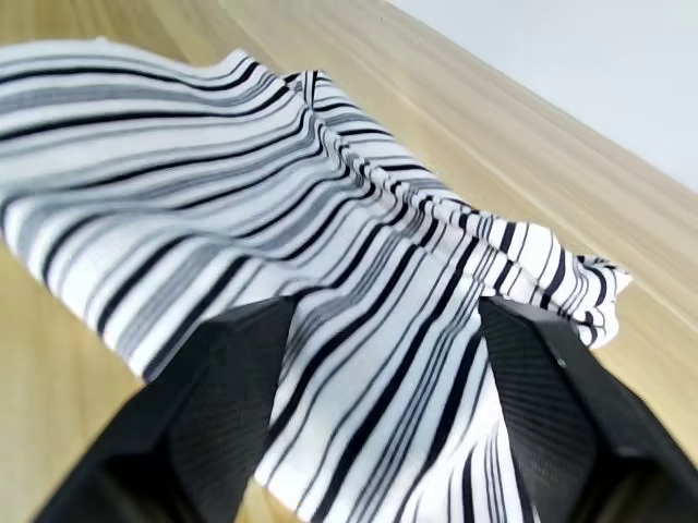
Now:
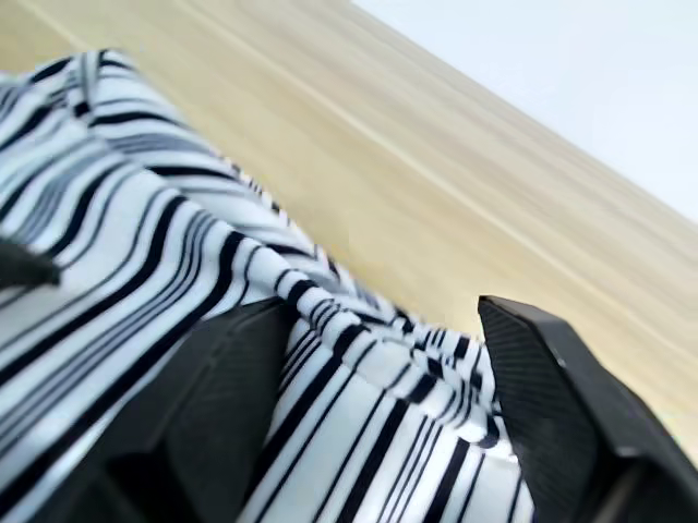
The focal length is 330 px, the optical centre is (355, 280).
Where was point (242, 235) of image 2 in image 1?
[383, 225]
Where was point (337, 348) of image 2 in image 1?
[435, 313]
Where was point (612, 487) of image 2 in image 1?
on the gripper
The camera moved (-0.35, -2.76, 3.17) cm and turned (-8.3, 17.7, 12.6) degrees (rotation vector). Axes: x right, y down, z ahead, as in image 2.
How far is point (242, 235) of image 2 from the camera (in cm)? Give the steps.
In image 1: (383, 225)
Lens distortion: small
Corrected for the turn = (383, 225) rotated by (8.3, -17.7, -12.6) degrees = (260, 179)
Parallax in y = 179 - 235 = -56 px
Pixels from centre = 179 - 280 = -101 px
Depth = (focal length * move down - pixels from centre * move ahead) / parallax = (330 * (-2.76) - (-101) * 3.17) / (-56) = (-910.8 - (-320.17)) / (-56) = -590.63 / (-56) = 10.5 cm
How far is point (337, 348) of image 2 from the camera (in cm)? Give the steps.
In image 1: (435, 313)
Lens distortion: small
Corrected for the turn = (435, 313) rotated by (8.3, -17.7, -12.6) degrees = (332, 258)
Parallax in y = 258 - 348 = -90 px
Pixels from centre = 258 - 280 = -22 px
Depth = (focal length * move down - pixels from centre * move ahead) / parallax = (330 * (-2.76) - (-22) * 3.17) / (-90) = (-910.8 - (-69.74)) / (-90) = -841.06 / (-90) = 9.3 cm
